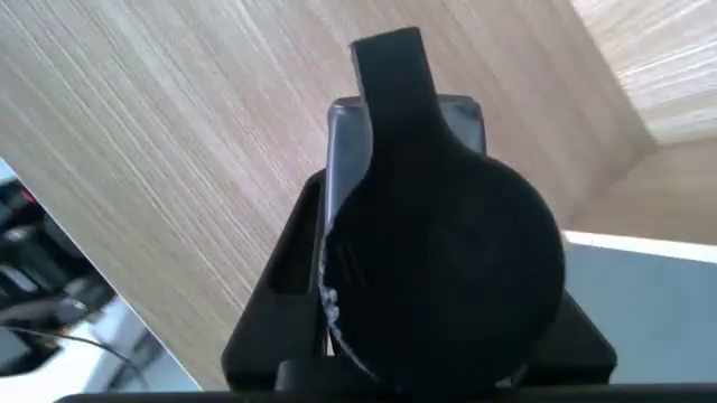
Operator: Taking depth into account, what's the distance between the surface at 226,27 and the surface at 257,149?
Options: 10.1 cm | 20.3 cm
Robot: 10.1 cm
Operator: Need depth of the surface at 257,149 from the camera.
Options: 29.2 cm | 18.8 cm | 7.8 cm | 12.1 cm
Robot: 29.2 cm
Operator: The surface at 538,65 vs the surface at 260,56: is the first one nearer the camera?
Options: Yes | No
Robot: No
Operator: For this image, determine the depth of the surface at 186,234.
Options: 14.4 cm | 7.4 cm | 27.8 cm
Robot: 27.8 cm
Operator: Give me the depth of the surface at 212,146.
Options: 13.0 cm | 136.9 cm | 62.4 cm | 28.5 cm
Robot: 28.5 cm
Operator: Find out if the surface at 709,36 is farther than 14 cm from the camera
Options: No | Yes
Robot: Yes
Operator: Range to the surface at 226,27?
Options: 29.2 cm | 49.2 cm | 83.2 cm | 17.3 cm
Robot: 29.2 cm
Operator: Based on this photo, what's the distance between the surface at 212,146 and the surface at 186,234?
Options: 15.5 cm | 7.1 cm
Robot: 7.1 cm
